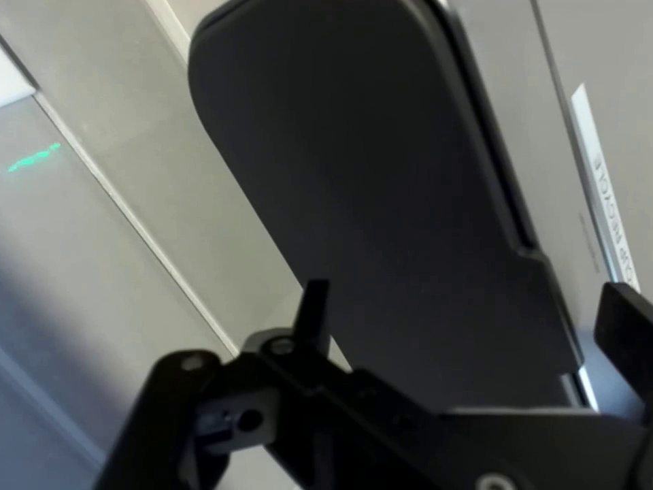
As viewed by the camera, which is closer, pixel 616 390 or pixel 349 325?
pixel 616 390

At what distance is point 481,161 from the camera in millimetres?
136

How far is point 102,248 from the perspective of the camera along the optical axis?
0.326m

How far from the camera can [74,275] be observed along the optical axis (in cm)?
31.5

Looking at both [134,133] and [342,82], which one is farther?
[134,133]

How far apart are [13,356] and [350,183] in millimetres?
232

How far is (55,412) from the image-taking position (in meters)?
0.302

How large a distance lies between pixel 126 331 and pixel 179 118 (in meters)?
0.149

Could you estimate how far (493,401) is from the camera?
196mm

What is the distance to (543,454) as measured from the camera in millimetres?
82

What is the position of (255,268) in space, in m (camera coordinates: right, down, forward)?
(-0.054, 0.018, 0.392)

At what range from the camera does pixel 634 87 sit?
213 mm

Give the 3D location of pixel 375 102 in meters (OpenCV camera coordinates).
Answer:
(0.015, -0.042, 0.145)

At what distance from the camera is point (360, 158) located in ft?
0.535

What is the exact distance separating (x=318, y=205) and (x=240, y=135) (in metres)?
0.040

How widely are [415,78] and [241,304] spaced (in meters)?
0.279

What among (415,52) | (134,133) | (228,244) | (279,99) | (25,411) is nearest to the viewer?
(415,52)

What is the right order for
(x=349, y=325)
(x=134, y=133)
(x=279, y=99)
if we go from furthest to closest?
1. (x=134, y=133)
2. (x=349, y=325)
3. (x=279, y=99)

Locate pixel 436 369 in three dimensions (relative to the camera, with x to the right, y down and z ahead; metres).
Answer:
(0.047, 0.053, 0.209)

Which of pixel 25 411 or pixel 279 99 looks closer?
pixel 279 99

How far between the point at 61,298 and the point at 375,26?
262 millimetres

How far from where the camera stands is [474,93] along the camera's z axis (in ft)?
0.423

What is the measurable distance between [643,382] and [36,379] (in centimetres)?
30.4
